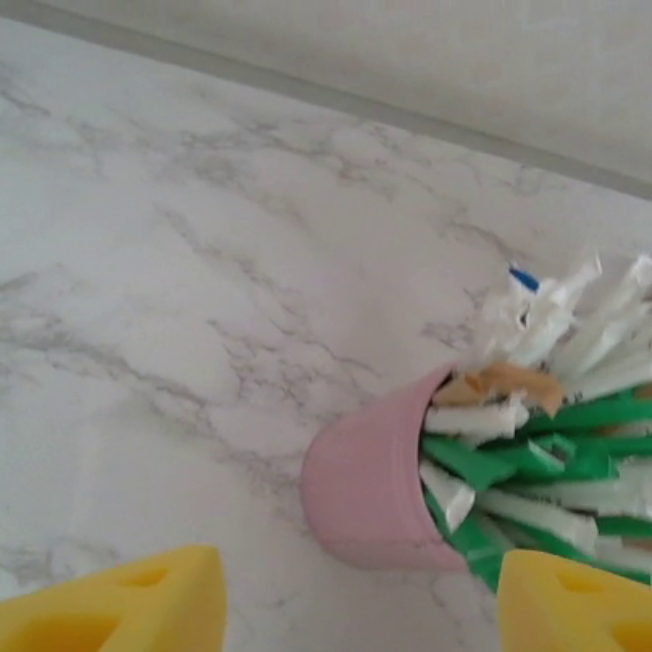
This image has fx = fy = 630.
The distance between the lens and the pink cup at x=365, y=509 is 31.6 centimetres.
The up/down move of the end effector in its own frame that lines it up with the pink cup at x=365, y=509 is 13.6 centimetres down.
